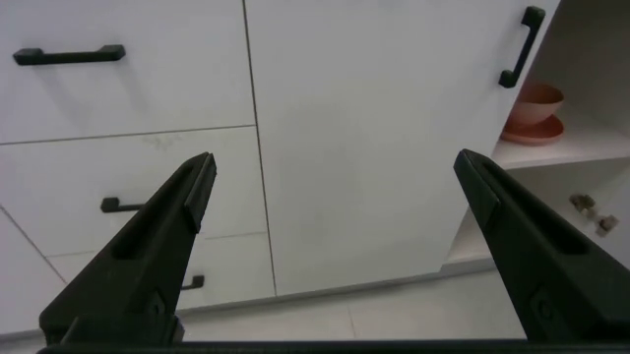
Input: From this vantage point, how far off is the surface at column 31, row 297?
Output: approx. 0.583 meters
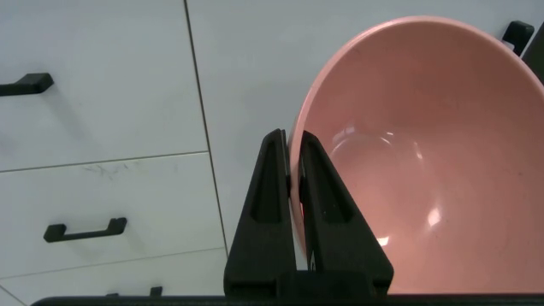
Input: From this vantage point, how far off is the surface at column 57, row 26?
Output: approx. 0.240 meters
